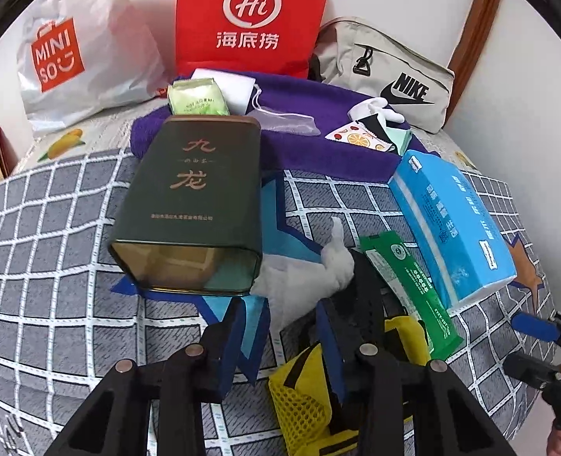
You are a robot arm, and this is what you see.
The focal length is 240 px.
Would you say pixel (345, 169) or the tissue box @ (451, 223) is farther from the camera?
It would be pixel (345, 169).
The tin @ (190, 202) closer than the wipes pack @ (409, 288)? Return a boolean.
true
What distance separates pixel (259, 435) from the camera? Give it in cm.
Approximately 9.7 cm.
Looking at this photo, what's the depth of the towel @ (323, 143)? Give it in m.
0.214 m, roughly.
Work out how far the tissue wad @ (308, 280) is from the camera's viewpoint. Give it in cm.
Roughly 13.9 cm.
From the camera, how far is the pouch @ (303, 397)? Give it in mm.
I'd say 96 mm.
